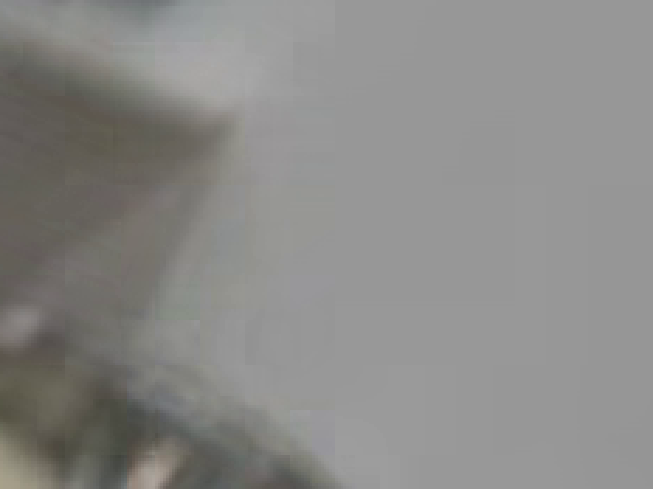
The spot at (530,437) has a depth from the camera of 55.3 cm.
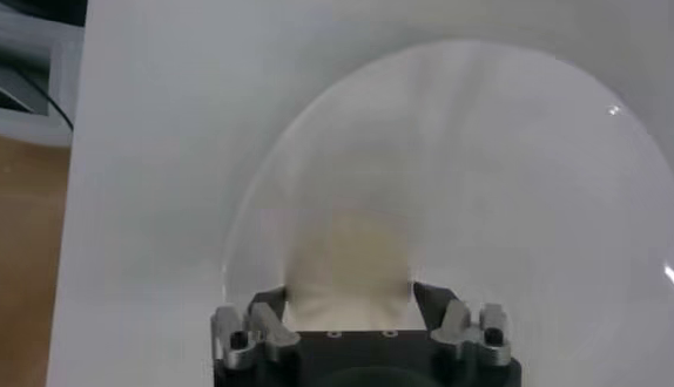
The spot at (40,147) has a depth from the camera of 85.1 cm.
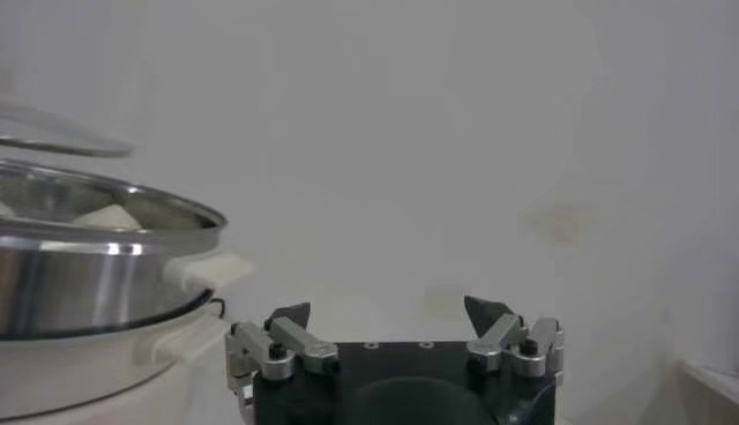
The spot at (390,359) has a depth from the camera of 15.5 cm.
